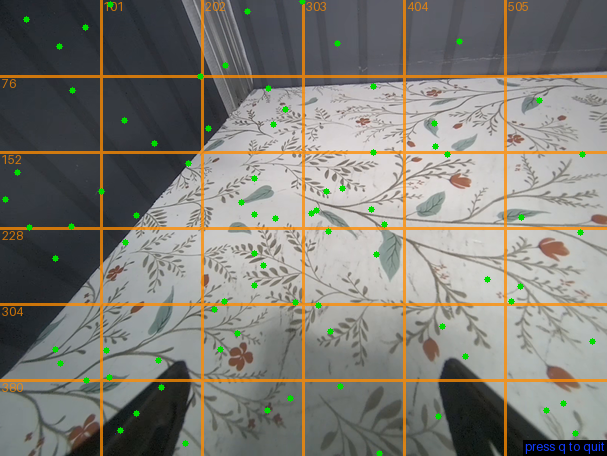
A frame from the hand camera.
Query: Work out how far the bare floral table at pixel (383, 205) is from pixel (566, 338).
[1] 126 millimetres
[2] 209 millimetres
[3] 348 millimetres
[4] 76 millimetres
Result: [1]
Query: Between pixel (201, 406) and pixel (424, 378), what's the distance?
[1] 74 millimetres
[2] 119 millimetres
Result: [2]
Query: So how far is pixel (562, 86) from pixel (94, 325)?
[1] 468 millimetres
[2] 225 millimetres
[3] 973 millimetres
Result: [1]
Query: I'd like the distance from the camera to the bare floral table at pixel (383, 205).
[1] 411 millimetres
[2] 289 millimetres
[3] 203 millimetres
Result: [3]
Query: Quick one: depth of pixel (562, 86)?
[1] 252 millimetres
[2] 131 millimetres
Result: [1]
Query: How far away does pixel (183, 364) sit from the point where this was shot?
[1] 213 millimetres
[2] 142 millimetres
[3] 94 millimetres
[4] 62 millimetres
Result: [3]
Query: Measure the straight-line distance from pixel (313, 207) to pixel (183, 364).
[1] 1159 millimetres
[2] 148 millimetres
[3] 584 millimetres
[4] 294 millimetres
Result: [2]
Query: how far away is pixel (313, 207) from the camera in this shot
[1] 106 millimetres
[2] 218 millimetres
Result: [2]
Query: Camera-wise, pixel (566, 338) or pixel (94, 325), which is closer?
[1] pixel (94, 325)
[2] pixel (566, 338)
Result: [2]
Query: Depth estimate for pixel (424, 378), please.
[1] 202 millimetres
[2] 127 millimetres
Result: [2]
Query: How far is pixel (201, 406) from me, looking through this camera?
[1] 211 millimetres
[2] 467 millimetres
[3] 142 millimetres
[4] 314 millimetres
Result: [3]
